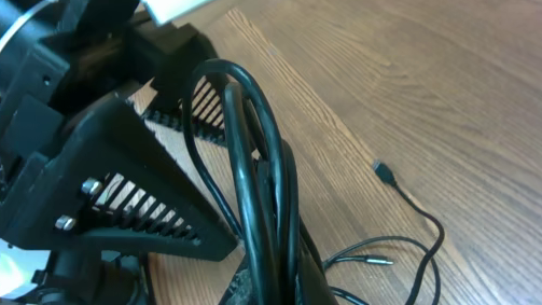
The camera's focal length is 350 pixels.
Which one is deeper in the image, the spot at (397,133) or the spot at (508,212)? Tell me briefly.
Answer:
Farther: the spot at (397,133)
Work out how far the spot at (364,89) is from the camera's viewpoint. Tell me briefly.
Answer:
Around 542 mm.
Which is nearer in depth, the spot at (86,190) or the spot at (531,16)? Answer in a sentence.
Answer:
The nearer one is the spot at (86,190).
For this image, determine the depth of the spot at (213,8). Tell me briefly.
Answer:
Maybe 909 mm.
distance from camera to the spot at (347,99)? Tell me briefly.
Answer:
Estimated at 546 mm.
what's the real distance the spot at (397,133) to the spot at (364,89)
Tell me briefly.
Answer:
Just about 102 mm.
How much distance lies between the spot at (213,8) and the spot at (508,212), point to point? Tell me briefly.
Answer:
Just about 810 mm.
